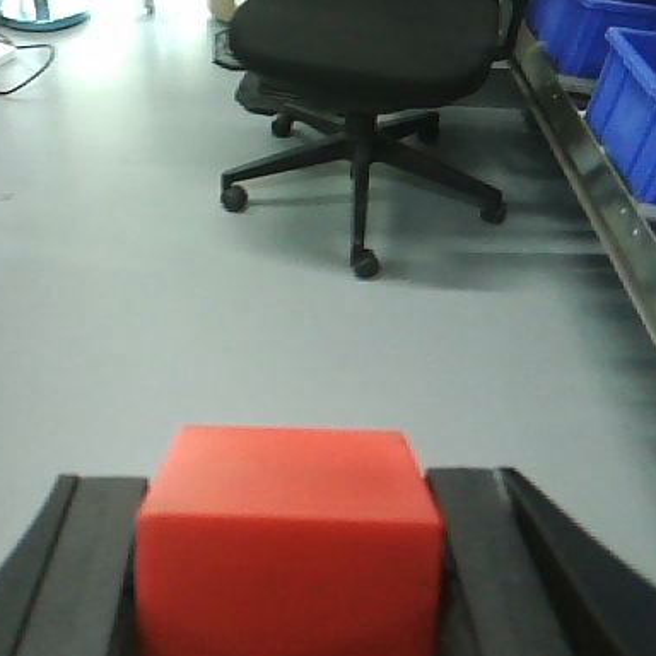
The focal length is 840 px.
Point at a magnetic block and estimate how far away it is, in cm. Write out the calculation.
Position in the image: (289, 544)
Endpoints: (137, 581), (439, 581)
Span in the image = 439 - 137 = 302 px
Actual span ≈ 3.3 cm
Distance = focal length × actual span / span in the image = 840 × 3.3 / 302 = 9.2 cm
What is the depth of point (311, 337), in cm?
153.9
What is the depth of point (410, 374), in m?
1.474
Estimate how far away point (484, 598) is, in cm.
8.9
